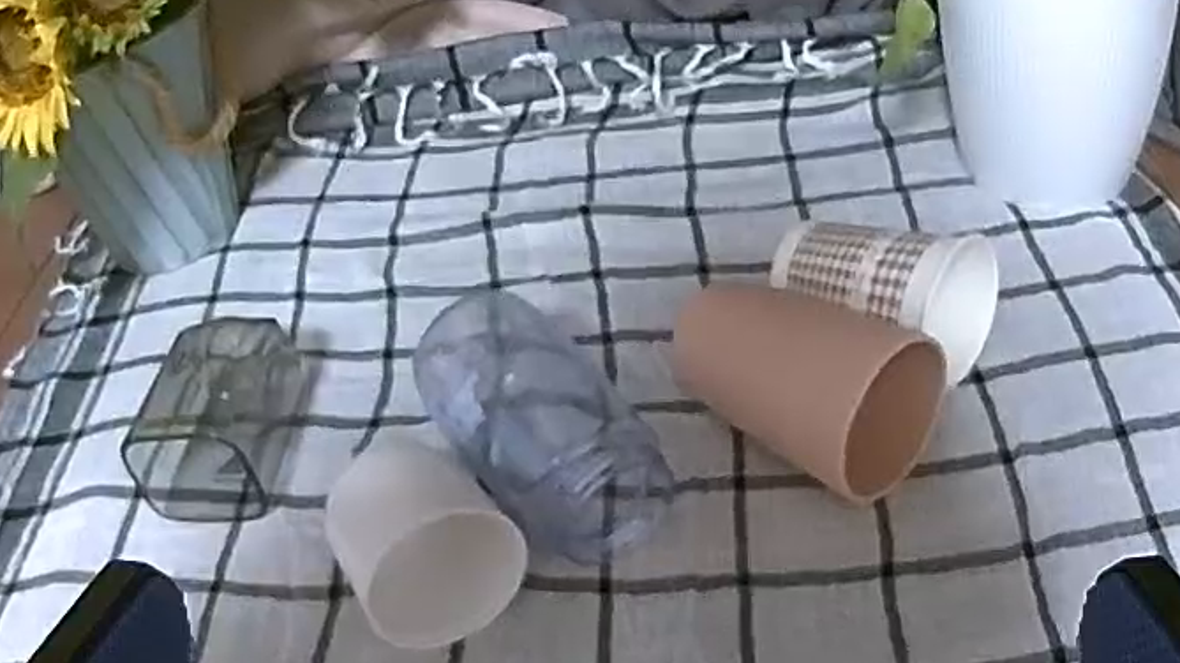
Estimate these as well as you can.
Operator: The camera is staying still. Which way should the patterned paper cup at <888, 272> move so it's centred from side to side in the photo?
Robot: left
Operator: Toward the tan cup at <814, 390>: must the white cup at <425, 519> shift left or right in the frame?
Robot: right
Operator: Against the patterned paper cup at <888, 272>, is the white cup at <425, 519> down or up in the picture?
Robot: down
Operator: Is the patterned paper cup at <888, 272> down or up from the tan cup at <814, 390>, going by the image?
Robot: up
